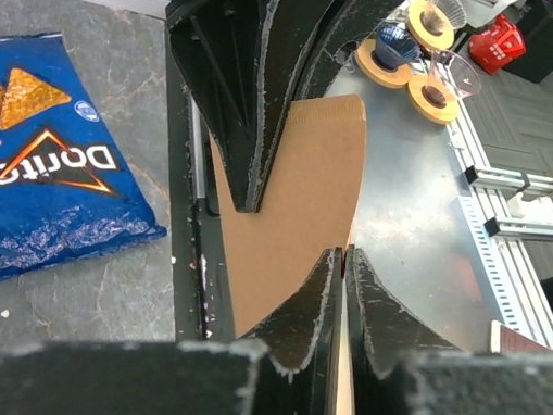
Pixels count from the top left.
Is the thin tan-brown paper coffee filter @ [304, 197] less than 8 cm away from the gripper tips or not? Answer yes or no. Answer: yes
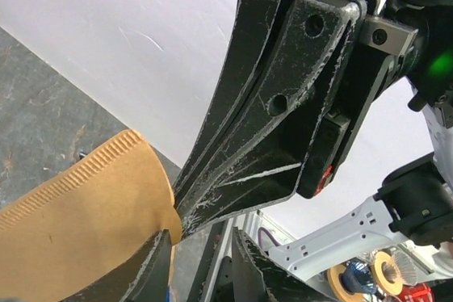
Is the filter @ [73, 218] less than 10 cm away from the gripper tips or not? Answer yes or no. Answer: yes
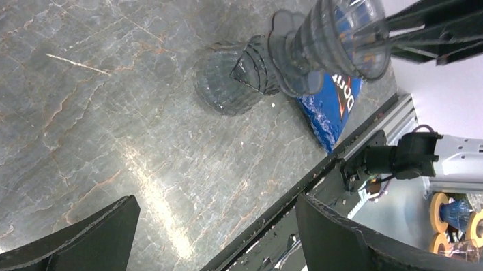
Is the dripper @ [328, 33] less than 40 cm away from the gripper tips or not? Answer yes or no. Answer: yes
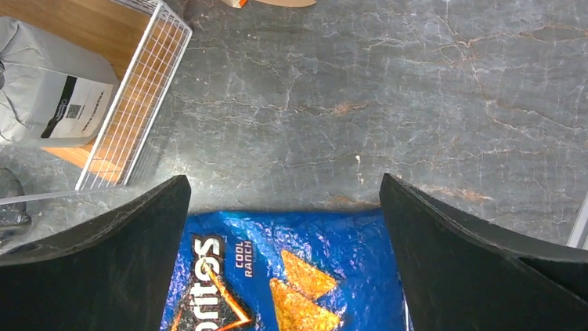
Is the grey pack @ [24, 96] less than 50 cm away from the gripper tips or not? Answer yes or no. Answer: yes
